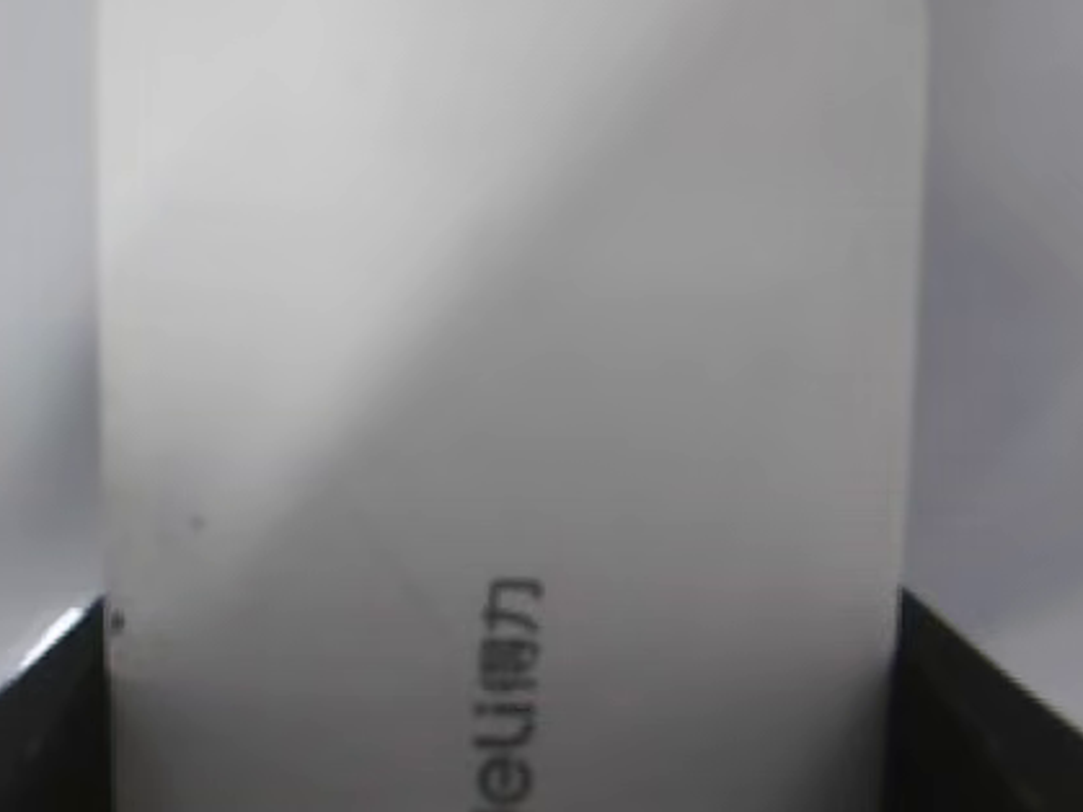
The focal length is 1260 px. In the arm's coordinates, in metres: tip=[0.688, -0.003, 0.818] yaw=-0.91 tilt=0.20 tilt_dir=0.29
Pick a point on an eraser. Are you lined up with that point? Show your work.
Eraser: at (505, 443)
Spot straight below the gripper: (497, 661)
Error right in the image ~ -0.001 m
Error up in the image ~ 0.028 m
Image right, in the arm's axes = (cos(yaw), sin(yaw)) = (cos(-0.91), sin(-0.91)) = (0.614, -0.790)
Image up, in the arm's axes = (-sin(yaw), cos(yaw)) = (0.790, 0.614)
Move = error right * image right + error up * image up = -0.001 * (0.614, -0.790) + 0.028 * (0.790, 0.614) = (0.022, 0.018) m
Goal = tip + move = (0.688, -0.003) + (0.022, 0.018) = (0.710, 0.015) m
Length of the move = sqrt(0.022**2 + 0.018**2) = 0.028 m
Lined up (within 0.02 m)? 0.028 >= 0.02, so no
